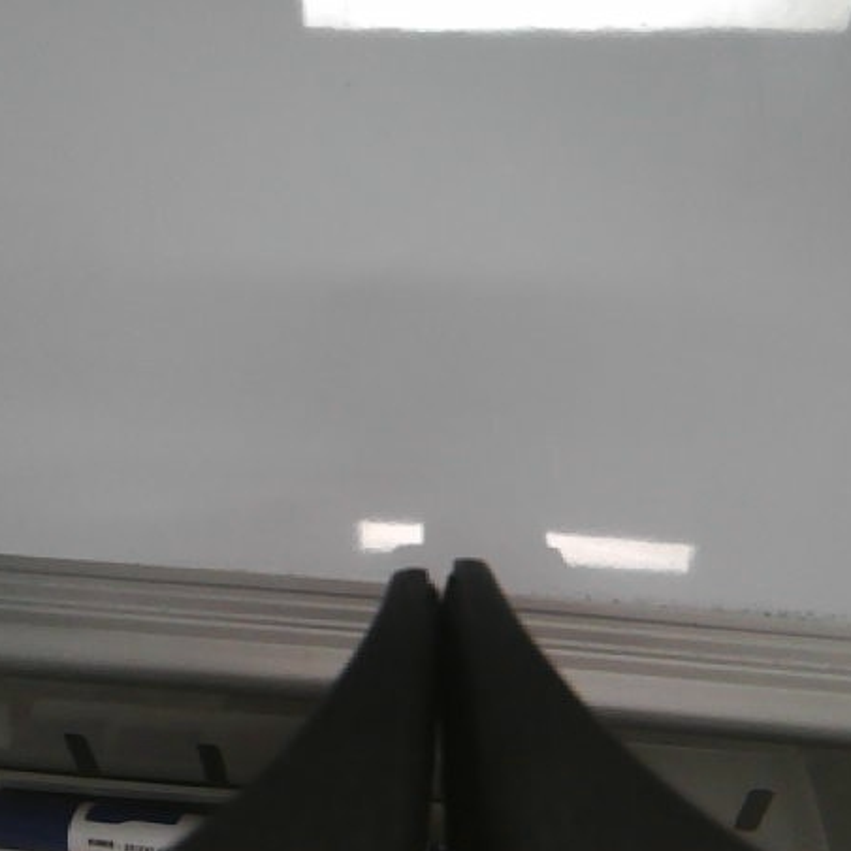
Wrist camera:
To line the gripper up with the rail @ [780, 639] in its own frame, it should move 8.4cm right and 7.0cm down.
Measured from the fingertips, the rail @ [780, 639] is 14.4cm away.
